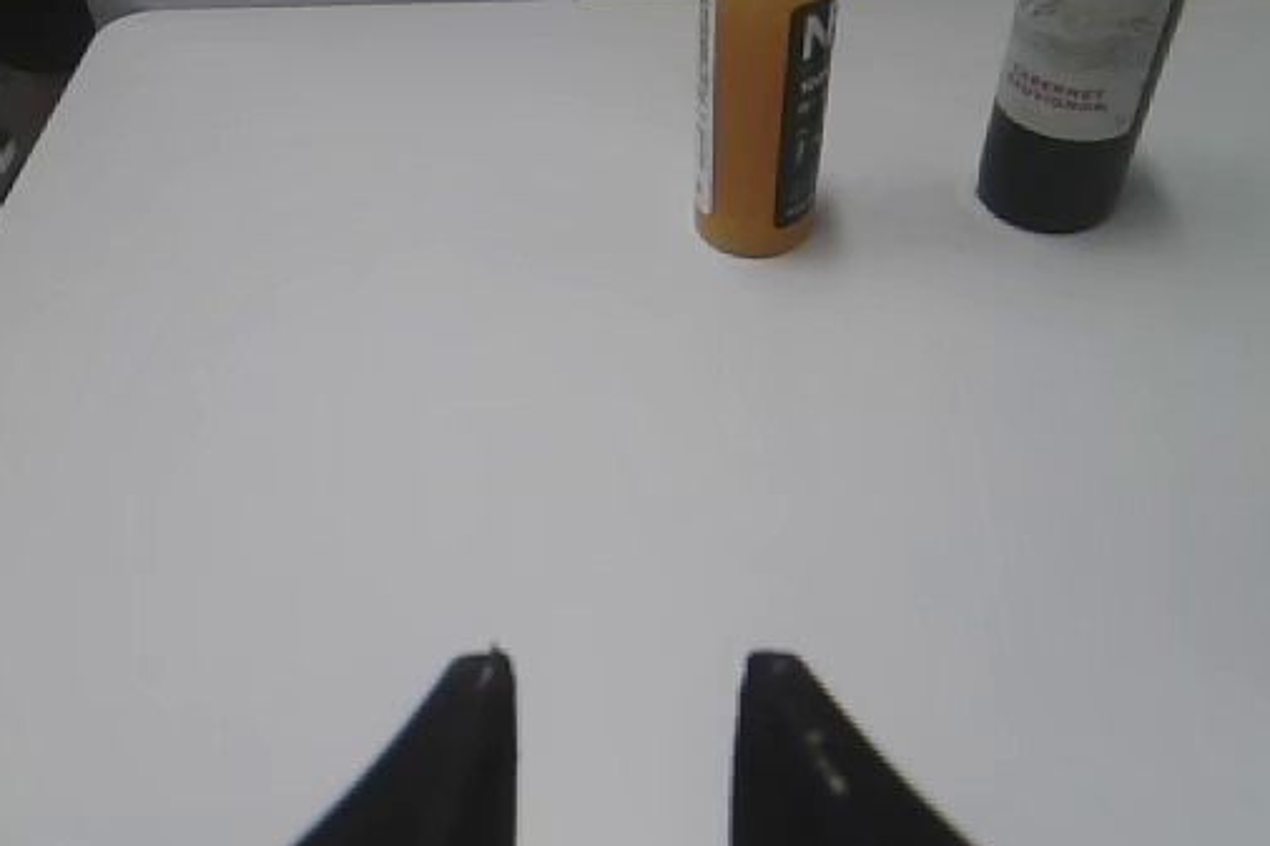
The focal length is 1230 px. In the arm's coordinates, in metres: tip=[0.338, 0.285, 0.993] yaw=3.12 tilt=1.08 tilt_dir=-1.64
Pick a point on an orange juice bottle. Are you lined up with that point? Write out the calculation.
Orange juice bottle: pixel (771, 64)
Spot straight below the gripper: below the picture
Offset right in the picture ~ 0.069 m
Offset up in the picture ~ 0.337 m
Picture right, in the arm's axes = (cos(yaw), sin(yaw)) = (cos(3.12), sin(3.12)) = (-1.000, 0.022)
Picture up, in the arm's axes = (-sin(yaw), cos(yaw)) = (-0.022, -1.000)
Move = offset right * picture right + offset up * picture up = 0.069 * (-1.000, 0.022) + 0.337 * (-0.022, -1.000) = (-0.076, -0.335) m
New position = tip + move = (0.338, 0.285) + (-0.076, -0.335) = (0.262, -0.050) m
Length of the move = sqrt((-0.076)**2 + (-0.335)**2) = 0.344 m
Lined up (within 0.02 m)? 0.344 >= 0.02, so no
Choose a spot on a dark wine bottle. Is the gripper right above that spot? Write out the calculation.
Dark wine bottle: pixel (1100, 38)
Spot straight below the gripper: below the picture
Offset right in the picture ~ 0.186 m
Offset up in the picture ~ 0.344 m
Picture right, in the arm's axes = (cos(yaw), sin(yaw)) = (cos(3.12), sin(3.12)) = (-1.000, 0.022)
Picture up, in the arm's axes = (-sin(yaw), cos(yaw)) = (-0.022, -1.000)
Move = offset right * picture right + offset up * picture up = 0.186 * (-1.000, 0.022) + 0.344 * (-0.022, -1.000) = (-0.194, -0.340) m
New position = tip + move = (0.338, 0.285) + (-0.194, -0.340) = (0.144, -0.055) m
Length of the move = sqrt((-0.194)**2 + (-0.340)**2) = 0.391 m
Lined up (within 0.02 m)? 0.391 >= 0.02, so no
